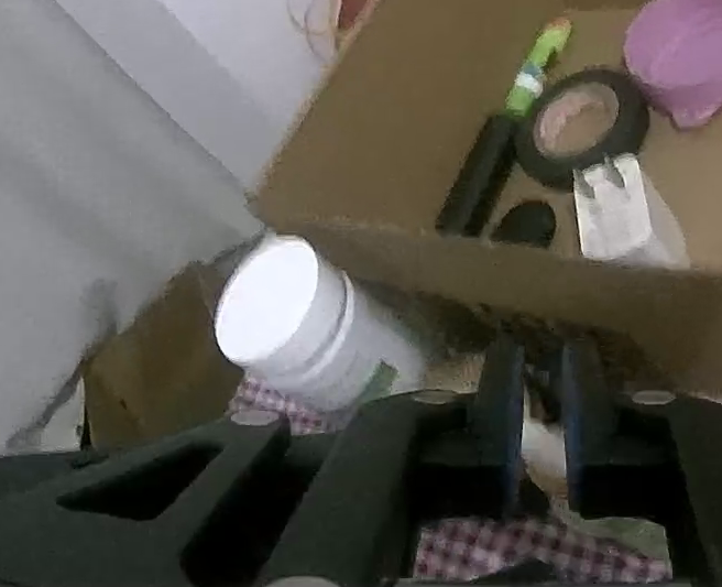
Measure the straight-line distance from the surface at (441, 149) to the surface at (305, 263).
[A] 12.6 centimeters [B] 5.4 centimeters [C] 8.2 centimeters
[A]
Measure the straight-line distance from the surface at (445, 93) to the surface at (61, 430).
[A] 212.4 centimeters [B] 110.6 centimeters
[B]
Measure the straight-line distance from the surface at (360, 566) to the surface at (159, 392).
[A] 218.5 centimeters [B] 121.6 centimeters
[B]
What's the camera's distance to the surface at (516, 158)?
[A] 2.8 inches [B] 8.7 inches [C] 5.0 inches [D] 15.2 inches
[D]
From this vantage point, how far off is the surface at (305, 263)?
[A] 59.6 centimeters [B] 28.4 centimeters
[B]
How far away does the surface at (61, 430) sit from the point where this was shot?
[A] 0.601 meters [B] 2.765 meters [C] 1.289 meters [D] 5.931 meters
[C]
